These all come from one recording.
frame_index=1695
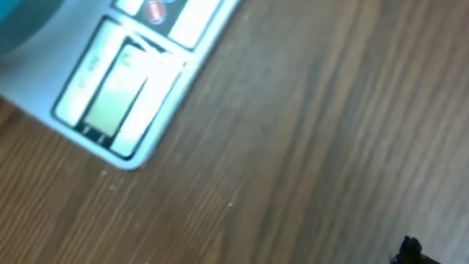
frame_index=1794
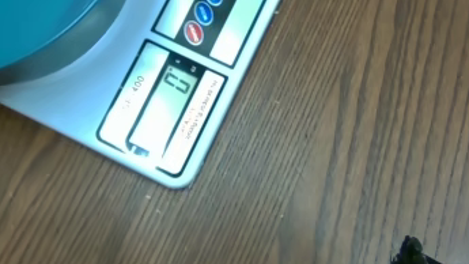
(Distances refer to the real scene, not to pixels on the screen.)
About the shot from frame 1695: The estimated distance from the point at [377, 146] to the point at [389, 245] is 56 millimetres.
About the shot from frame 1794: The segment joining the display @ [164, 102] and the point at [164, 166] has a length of 38 millimetres.
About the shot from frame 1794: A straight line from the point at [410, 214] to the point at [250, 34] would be 140 millimetres long.
